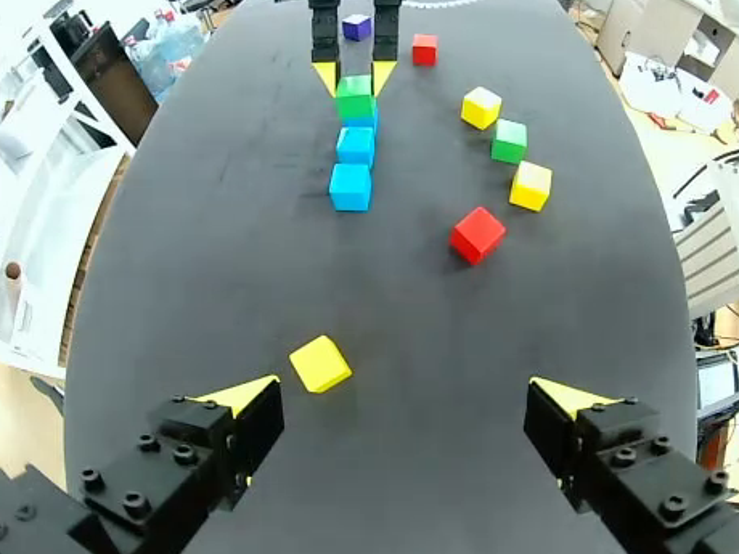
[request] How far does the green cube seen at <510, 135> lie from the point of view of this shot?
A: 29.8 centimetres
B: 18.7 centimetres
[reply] A
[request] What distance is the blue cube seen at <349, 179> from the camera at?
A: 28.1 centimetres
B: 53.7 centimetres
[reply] A
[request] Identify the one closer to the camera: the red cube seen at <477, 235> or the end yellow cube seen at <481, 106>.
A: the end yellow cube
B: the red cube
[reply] B
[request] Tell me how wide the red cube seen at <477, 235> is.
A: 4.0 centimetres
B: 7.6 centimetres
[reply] A
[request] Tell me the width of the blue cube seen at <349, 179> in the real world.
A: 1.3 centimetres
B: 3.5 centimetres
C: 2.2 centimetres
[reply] B
